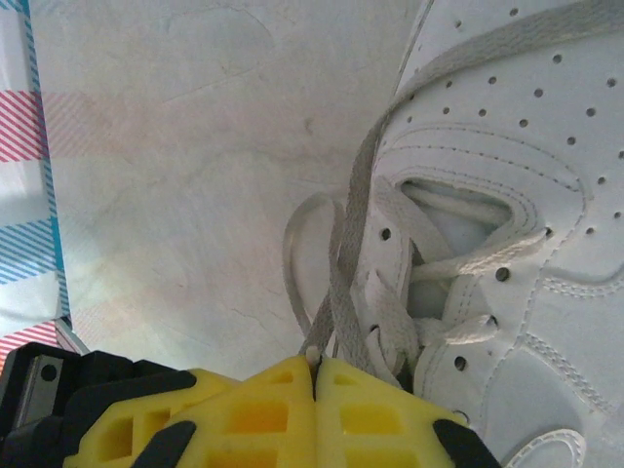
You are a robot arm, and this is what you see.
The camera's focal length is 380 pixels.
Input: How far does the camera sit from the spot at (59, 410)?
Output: 5.5 inches.
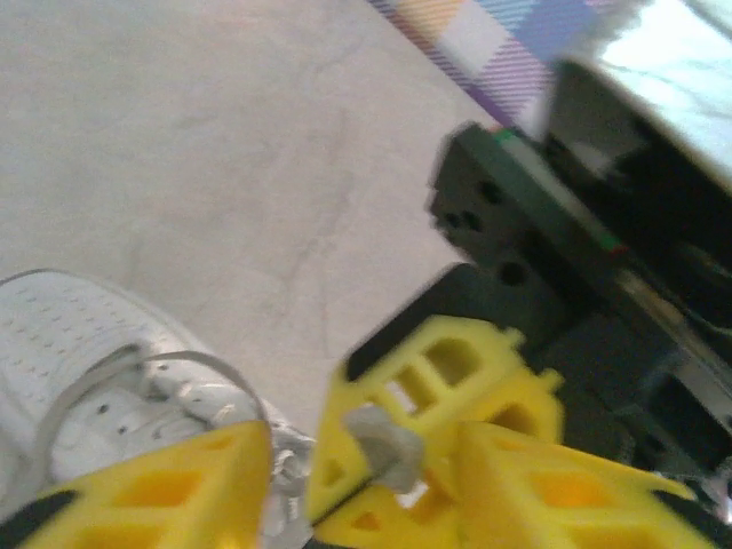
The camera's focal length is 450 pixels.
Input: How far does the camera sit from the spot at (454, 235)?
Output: 5.3 inches.
